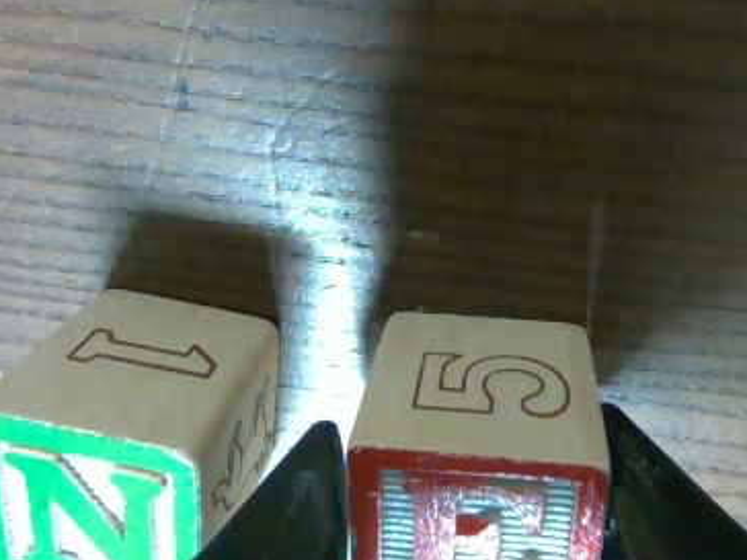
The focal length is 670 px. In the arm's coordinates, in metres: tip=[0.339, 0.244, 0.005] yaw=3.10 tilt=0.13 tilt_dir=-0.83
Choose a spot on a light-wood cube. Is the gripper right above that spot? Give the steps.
Light-wood cube: pixel (477, 456)
Where the gripper would land: (447, 472)
Gap right in the image ≈ 0.005 m
Gap up in the image ≈ 0.014 m
Image right, in the arm's axes = (cos(yaw), sin(yaw)) = (cos(3.10), sin(3.10)) = (-0.999, 0.042)
Image up, in the arm's axes = (-sin(yaw), cos(yaw)) = (-0.042, -0.999)
Move = gap right * image right + gap up * image up = 0.005 * (-0.999, 0.042) + 0.014 * (-0.042, -0.999) = (-0.006, -0.014) m
Target = tip + move = (0.339, 0.244) + (-0.006, -0.014) = (0.333, 0.230) m
Length of the move = sqrt((-0.006)^2 + (-0.014)^2) = 0.015 m
Lined up (within 0.02 m)? 0.015 < 0.02, so yes
